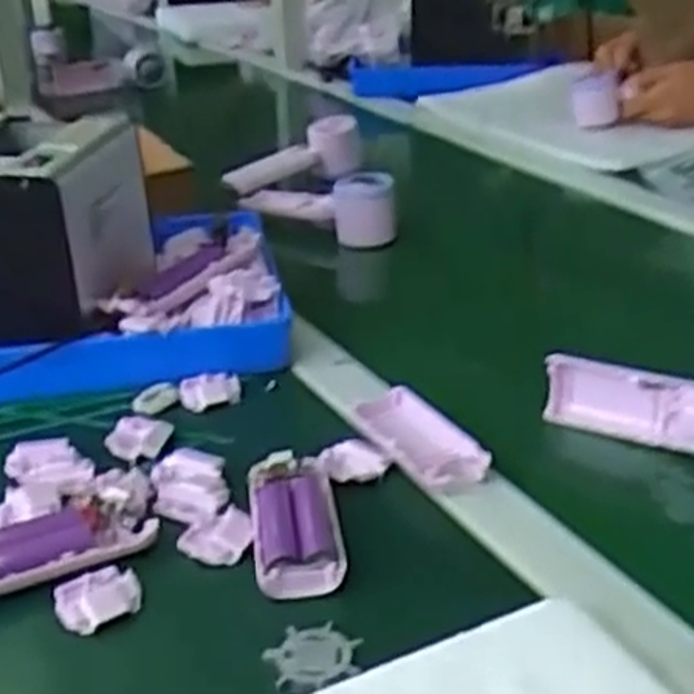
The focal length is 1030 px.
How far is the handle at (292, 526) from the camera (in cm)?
54.0
